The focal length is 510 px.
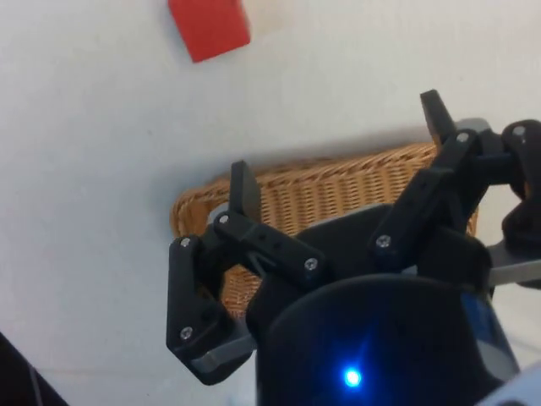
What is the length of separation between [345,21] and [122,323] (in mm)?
464

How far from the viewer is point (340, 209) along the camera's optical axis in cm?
56.0

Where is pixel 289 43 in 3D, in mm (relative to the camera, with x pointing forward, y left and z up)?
(455, -15, 148)

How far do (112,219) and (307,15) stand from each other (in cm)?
29.7

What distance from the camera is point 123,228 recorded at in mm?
575

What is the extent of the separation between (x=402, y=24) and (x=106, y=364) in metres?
0.580

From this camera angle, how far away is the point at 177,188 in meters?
0.545

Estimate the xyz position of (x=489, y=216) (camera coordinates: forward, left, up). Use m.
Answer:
(0.597, -0.250, -0.005)

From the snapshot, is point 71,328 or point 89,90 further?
point 71,328

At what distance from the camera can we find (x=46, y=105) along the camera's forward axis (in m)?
0.478

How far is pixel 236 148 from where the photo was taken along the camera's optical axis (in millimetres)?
519

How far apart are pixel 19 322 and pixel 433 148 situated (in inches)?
21.38

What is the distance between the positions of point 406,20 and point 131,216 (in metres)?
0.340

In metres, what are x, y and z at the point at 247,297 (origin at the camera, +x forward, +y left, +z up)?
(0.601, 0.029, -0.100)

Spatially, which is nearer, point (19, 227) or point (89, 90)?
point (89, 90)

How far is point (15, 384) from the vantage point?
0.771 metres

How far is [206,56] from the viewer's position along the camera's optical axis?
0.406 meters

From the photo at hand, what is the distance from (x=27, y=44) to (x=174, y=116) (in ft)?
0.446

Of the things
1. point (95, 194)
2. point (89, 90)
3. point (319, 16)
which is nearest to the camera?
point (319, 16)

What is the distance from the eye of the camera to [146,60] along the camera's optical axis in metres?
0.457

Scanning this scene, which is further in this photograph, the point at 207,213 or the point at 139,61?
the point at 207,213

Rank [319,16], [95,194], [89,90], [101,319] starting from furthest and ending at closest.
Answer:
[101,319] → [95,194] → [89,90] → [319,16]

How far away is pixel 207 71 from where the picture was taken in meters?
0.466
